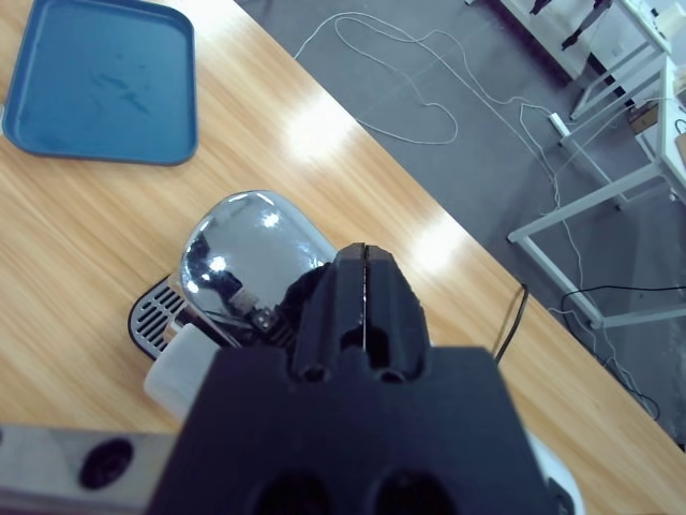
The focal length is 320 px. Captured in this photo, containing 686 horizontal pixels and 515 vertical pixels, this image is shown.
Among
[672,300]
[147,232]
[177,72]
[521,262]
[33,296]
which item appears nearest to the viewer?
[33,296]

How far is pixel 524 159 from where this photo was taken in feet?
6.961

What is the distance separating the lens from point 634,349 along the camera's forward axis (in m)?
1.873

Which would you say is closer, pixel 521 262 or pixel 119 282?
pixel 119 282

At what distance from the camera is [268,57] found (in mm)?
451

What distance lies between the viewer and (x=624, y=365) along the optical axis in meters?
1.781

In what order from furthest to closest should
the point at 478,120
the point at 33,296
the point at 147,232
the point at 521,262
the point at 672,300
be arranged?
the point at 672,300 > the point at 478,120 > the point at 521,262 > the point at 147,232 > the point at 33,296

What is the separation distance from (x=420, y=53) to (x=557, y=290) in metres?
1.679

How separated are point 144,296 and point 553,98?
3.395 m

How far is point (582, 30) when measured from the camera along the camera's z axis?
2.912m

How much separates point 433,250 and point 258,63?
35.8cm

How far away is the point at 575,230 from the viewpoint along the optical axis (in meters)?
2.034

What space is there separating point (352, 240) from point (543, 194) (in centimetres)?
212.7

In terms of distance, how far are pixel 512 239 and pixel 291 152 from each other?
162.0 cm

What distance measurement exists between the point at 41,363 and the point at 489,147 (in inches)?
88.18

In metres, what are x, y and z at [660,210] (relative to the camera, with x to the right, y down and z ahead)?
(2.759, -0.553, 2.775)

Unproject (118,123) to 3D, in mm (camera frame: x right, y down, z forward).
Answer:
(-245, -156, 330)

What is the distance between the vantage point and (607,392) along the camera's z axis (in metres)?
0.518

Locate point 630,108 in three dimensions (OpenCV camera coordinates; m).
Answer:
(2.956, -1.735, 3.281)

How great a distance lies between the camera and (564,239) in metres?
1.949

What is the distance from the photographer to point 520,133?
2212 millimetres

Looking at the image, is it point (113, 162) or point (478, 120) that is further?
point (478, 120)
